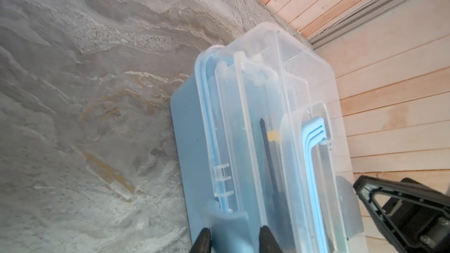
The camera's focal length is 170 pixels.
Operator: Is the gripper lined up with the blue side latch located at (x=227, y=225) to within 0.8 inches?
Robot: Yes.
